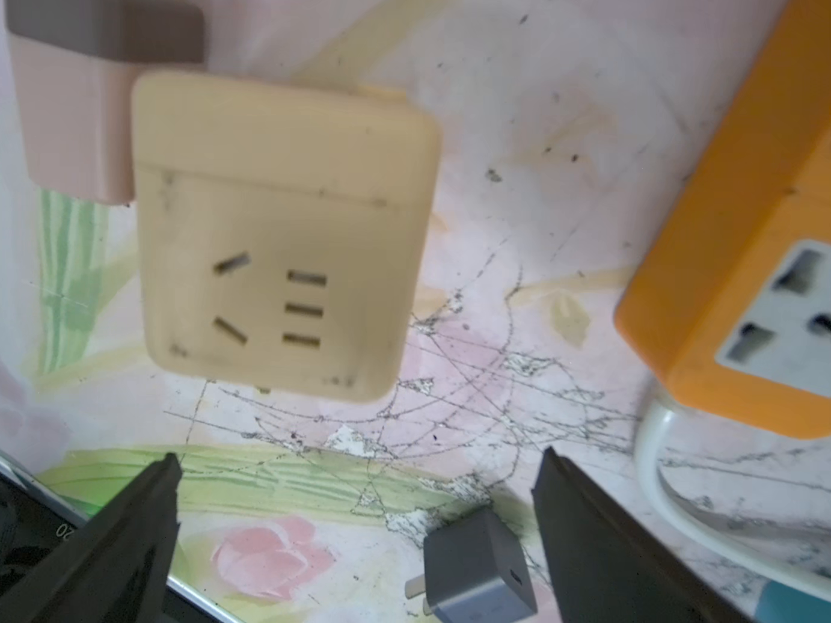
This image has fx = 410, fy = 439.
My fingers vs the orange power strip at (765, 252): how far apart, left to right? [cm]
Right: 9.0 centimeters
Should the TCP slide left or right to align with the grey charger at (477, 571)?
Right
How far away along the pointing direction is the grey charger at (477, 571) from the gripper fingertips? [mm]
23 millimeters
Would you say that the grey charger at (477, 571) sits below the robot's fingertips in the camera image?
Yes
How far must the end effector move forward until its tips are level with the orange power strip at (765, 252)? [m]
0.018 meters
